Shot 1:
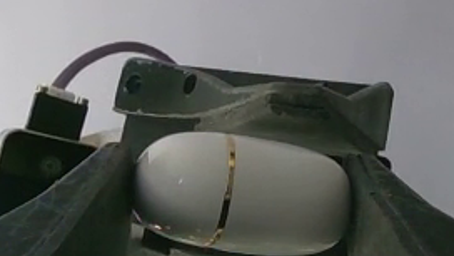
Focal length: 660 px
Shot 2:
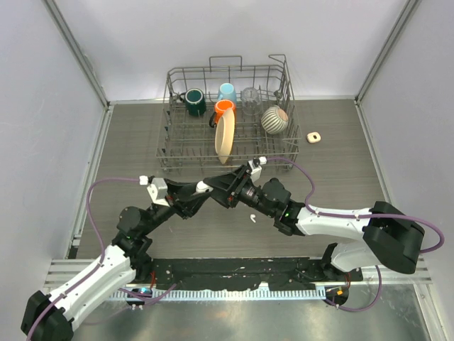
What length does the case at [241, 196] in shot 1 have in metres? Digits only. 0.045
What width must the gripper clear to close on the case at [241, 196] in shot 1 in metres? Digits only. 0.023
